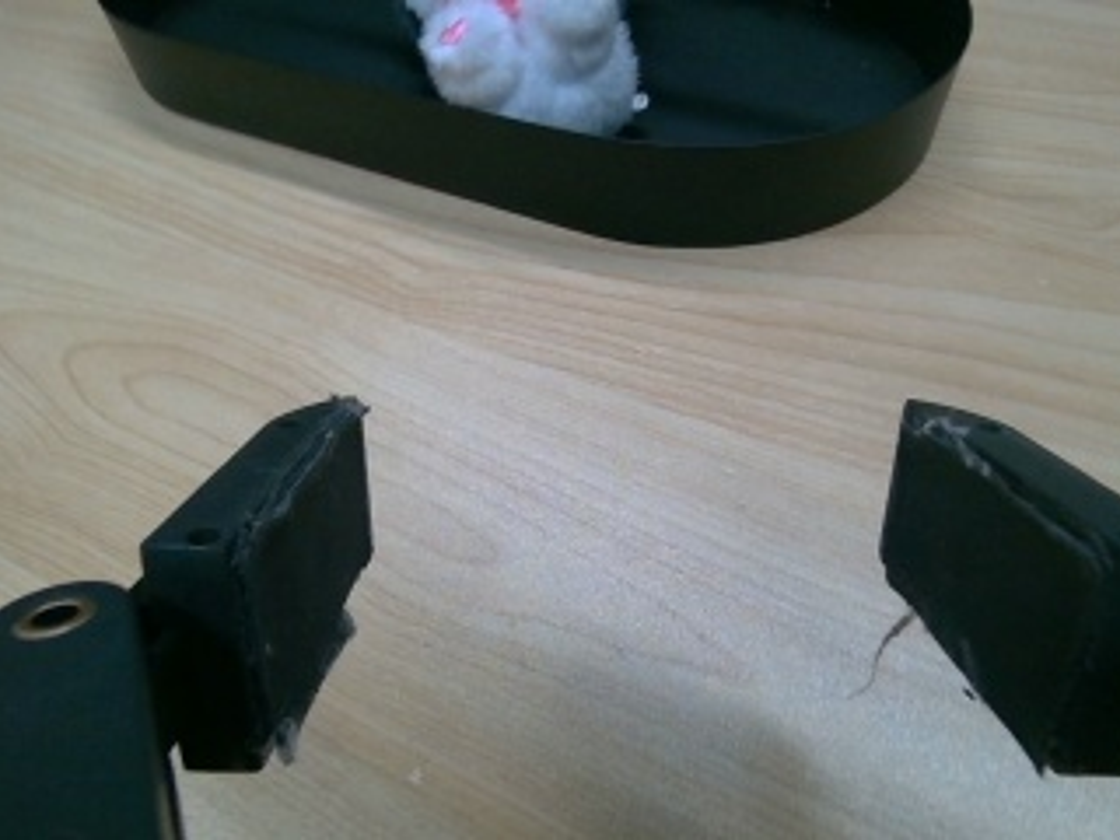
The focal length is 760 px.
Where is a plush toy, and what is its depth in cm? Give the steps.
Location: (533, 61)
Edge pixels: (428, 66), (635, 66)
Size in pixels = 635 - 428 = 207 px
Real size ≈ 5.8 cm
Distance from the camera = focal length × real size / size in pixels = 760 × 5.8 / 207 = 21.3 cm
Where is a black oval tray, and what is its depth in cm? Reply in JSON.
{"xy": [796, 85], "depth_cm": 24.2}
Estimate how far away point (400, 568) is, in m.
0.146
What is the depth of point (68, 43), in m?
0.294
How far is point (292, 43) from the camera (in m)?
0.277
